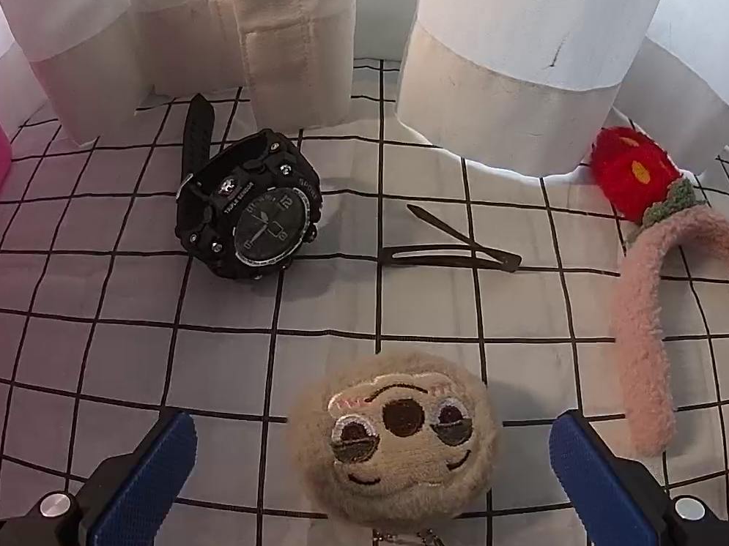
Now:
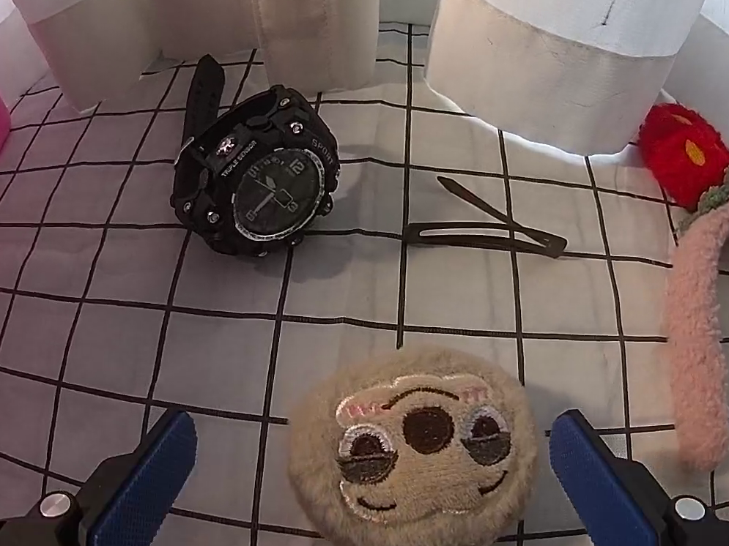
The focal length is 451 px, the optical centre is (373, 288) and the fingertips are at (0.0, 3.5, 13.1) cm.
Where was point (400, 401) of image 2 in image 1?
[380, 395]
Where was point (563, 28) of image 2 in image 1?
[517, 71]
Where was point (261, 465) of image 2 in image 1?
[263, 457]
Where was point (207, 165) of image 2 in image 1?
[210, 203]
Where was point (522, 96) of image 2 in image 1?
[481, 131]
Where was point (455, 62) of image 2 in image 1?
[422, 102]
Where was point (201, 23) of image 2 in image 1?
[192, 62]
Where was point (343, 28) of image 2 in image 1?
[322, 72]
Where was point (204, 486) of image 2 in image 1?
[214, 476]
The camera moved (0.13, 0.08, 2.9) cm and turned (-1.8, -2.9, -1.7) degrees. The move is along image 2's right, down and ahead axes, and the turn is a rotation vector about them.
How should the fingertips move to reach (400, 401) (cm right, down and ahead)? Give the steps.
Same point in image 1: (380, 395)
Lens distortion: small
Corrected for the turn = (380, 395) rotated by (1.8, 2.9, 1.7) degrees = (400, 381)
Shift in y = 381 - 401 = -20 px
Pixels from centre = 381 - 288 = 93 px
Depth = (focal length * move down - pixels from centre * move ahead) / shift = (451 * 0.08 - 93 * 2.9) / (-20) = (36.08 - 269.7) / (-20) = -233.62 / (-20) = 11.7 cm
Right of the camera = (x - centre x) * depth / focal length = (400 - 373) * 11.7 / 451 = 0.7 cm
Down from the camera = (y - centre y) * depth / focal length = (401 - 288) * 11.7 / 451 = 2.9 cm
Offset = (right, down, depth) - fingertips = (0.7, 2.9, 11.7) - (0.0, 3.5, 13.1) = (0.7, -0.6, -1.4) cm
If I closed now, would that point be between the fingertips? yes
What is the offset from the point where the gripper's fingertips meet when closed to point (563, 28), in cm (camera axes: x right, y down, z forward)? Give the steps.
Same point in image 1: (517, 71)
Lens distortion: too large to triangulate
Depth by eye: about 14.9 cm
Right of the camera: about 7.7 cm
Down from the camera: about -10.5 cm
Offset = (right, down, depth) - fingertips = (7.7, -10.5, 14.9) - (0.0, 3.5, 13.1) = (7.7, -14.0, 1.8) cm
If I closed now, would that point be between the fingertips? no
